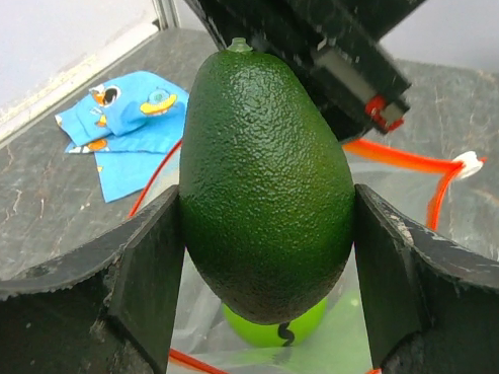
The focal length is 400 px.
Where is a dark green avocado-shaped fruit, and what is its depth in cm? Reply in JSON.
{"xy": [266, 185], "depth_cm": 11.3}
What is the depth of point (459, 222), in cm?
42.7
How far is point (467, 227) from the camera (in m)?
0.422
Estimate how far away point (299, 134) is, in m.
0.119
